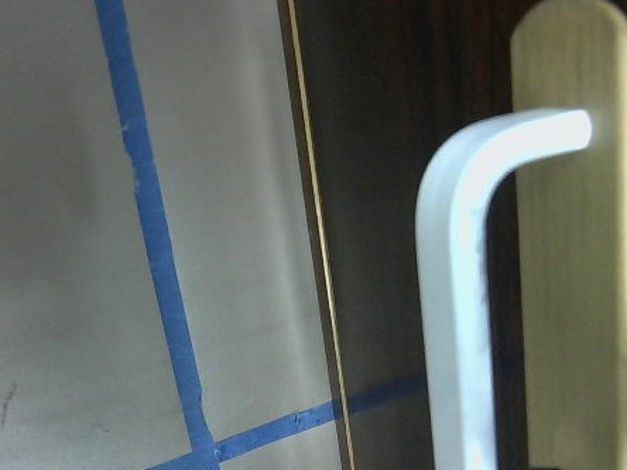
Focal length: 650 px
Need the farther of pixel (x=528, y=424) and pixel (x=168, y=332) from the camera. pixel (x=168, y=332)
Give me the direct distance from pixel (x=528, y=424) to pixel (x=497, y=282). Give it in cm. 3.5
From where the camera stands, is pixel (x=400, y=201) or pixel (x=328, y=174) closer? pixel (x=400, y=201)
What distance separates pixel (x=17, y=260) from the camera (cm)? 23.6
